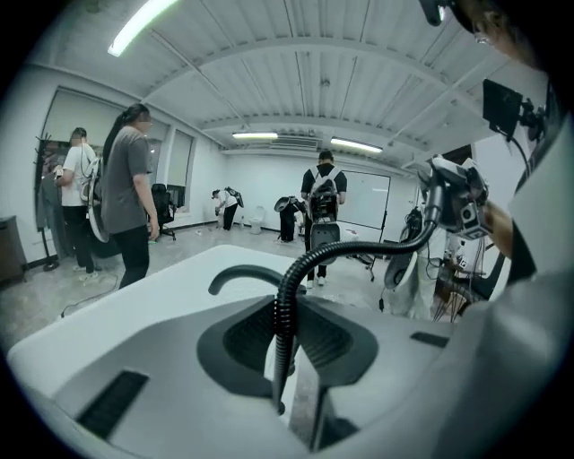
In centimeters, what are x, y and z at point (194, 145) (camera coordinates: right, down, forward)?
(-233.9, -220.5, 278.0)

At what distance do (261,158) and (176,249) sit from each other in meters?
3.369

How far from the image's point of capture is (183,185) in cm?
292.1

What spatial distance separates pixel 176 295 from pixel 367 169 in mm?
4583

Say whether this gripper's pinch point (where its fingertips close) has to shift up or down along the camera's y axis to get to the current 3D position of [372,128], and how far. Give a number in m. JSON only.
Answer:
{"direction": "up", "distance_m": 2.011}

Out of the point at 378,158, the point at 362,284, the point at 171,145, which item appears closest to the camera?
the point at 362,284

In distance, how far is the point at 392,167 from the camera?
2943 mm

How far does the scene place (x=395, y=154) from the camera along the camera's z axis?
261.3 centimetres

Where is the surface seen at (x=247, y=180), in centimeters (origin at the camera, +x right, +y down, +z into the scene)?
(-116.6, -156.0, 400.3)

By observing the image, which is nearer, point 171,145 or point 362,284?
point 362,284

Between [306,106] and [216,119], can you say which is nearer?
[306,106]

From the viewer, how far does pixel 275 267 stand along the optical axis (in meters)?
0.924

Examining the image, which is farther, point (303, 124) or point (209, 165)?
point (209, 165)

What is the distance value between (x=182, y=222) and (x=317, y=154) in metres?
3.914

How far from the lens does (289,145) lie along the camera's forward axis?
10.435 ft

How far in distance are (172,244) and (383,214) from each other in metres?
3.600

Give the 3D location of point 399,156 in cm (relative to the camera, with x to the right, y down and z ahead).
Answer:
(296.7, -191.0, 259.1)

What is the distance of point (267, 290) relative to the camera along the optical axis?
0.909m

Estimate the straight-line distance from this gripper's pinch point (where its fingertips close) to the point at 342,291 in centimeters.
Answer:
172.4

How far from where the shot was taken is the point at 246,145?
373.0cm

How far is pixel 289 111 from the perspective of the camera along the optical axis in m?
2.086

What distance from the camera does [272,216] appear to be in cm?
406.6

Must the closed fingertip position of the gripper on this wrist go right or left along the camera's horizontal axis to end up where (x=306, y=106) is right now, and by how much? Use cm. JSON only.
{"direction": "right", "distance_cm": 37.8}

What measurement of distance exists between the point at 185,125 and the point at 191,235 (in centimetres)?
264.4

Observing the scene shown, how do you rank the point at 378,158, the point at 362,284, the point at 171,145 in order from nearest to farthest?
the point at 362,284 → the point at 171,145 → the point at 378,158

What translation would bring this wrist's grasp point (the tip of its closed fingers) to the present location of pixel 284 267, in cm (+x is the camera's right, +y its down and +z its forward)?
(-0.5, 20.6, 80.6)

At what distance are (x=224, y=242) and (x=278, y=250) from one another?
111.3 centimetres
